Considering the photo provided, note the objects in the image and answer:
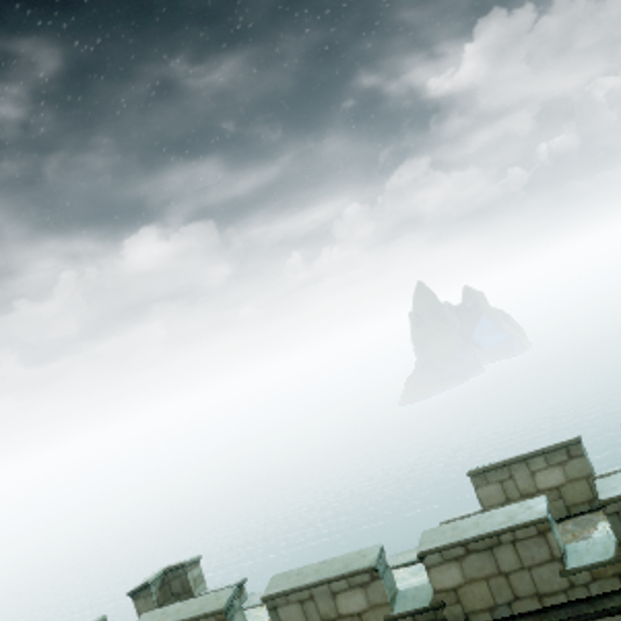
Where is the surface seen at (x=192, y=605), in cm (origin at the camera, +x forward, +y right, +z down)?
(1350, -212, 529)

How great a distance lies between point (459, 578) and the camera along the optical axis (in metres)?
11.2

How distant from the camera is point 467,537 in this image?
36.5 ft

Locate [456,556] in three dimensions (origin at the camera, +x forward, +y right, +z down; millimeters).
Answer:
(11212, 2384, 3751)

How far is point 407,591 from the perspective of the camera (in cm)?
1208

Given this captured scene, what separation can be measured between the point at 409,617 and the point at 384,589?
559mm

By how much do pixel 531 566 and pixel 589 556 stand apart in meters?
0.88

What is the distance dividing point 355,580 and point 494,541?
8.06 feet

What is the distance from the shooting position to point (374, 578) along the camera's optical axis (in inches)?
464

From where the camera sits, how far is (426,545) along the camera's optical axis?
37.7ft

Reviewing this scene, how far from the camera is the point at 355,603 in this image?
39.1ft

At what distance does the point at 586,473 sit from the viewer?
13.6 meters

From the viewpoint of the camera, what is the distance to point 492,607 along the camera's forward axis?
11.1 m

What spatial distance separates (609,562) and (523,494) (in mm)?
3762

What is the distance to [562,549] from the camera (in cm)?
1076

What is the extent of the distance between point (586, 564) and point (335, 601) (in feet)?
13.7

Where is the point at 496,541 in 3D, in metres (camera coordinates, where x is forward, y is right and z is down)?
(10.96, 2.95, 3.47)
